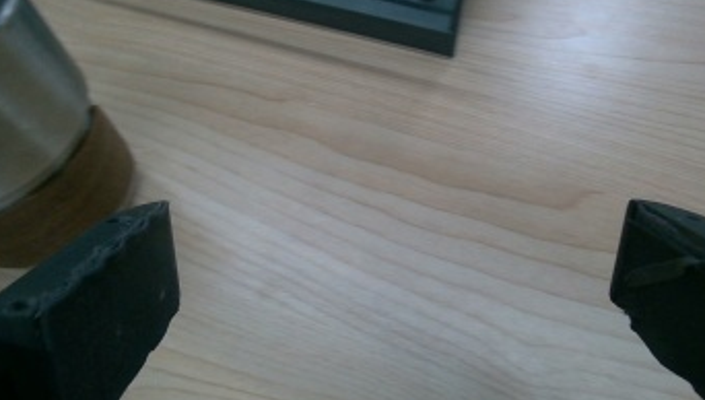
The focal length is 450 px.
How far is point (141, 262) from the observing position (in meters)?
0.075

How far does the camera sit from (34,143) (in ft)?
0.425

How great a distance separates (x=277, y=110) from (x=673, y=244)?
16.4 centimetres

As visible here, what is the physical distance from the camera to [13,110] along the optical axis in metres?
0.120

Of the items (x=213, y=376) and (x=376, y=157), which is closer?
(x=213, y=376)

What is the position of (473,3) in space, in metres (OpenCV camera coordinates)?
(0.064, -0.105, 0.235)

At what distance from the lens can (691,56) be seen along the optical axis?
204 mm

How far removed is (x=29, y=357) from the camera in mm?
56

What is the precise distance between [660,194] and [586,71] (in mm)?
68

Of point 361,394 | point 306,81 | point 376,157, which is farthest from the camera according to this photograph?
point 306,81

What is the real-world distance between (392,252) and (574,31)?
0.494 ft

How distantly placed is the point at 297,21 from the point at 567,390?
0.672 feet

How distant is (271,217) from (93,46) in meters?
0.153

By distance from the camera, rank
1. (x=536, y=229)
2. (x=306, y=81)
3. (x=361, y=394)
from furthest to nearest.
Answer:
(x=306, y=81) → (x=536, y=229) → (x=361, y=394)

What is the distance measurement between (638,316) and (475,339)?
2.73 inches

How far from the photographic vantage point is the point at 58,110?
134 mm

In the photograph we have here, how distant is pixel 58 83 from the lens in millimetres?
133

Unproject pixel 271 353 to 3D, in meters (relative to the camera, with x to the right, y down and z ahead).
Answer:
(-0.026, 0.050, 0.146)

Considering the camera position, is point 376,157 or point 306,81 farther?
point 306,81

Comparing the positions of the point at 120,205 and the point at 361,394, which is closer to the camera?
the point at 361,394

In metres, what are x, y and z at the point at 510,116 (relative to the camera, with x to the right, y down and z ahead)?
(0.068, -0.036, 0.192)

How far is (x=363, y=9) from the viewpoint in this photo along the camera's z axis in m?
0.214

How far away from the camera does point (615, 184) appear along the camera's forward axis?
6.73 inches
